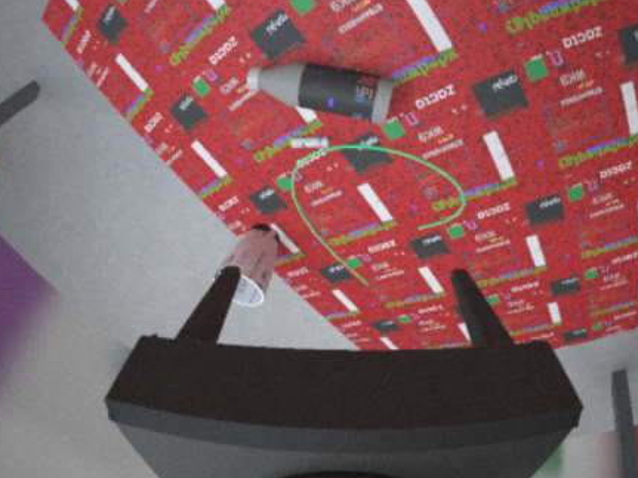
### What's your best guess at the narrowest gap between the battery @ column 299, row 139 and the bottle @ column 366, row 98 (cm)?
5.0 cm.

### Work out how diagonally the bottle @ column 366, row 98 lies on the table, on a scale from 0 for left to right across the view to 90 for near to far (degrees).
4°.

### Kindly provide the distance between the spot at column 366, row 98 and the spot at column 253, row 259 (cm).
30.0 cm.

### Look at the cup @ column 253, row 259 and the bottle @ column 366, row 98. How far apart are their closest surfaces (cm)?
24.2 cm.

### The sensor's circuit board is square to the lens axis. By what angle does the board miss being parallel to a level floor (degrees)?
49°.

